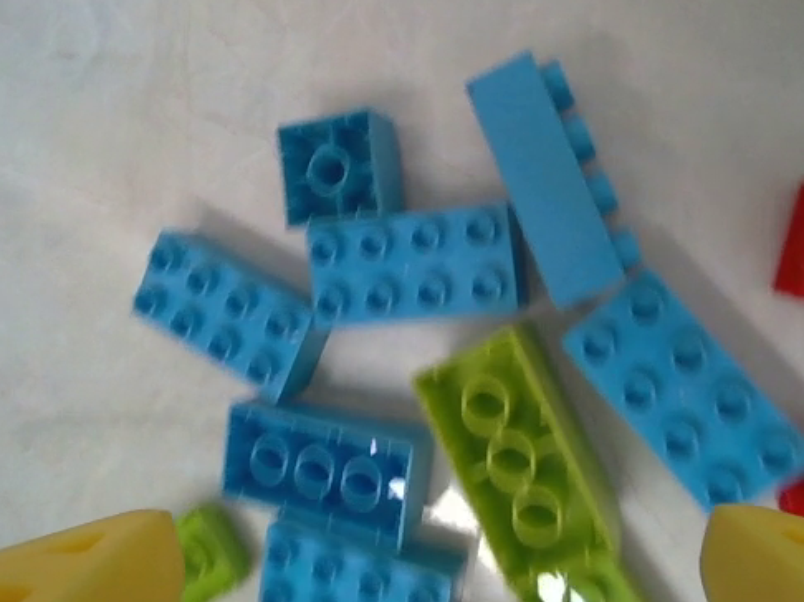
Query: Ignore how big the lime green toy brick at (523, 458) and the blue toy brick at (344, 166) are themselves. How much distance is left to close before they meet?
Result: 4.6 centimetres
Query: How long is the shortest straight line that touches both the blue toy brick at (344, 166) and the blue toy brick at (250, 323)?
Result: 1.9 centimetres
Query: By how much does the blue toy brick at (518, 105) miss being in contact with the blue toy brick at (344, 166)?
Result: 3.0 centimetres
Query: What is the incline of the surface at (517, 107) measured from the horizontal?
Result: 1°
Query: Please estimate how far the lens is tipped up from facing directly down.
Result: 21°
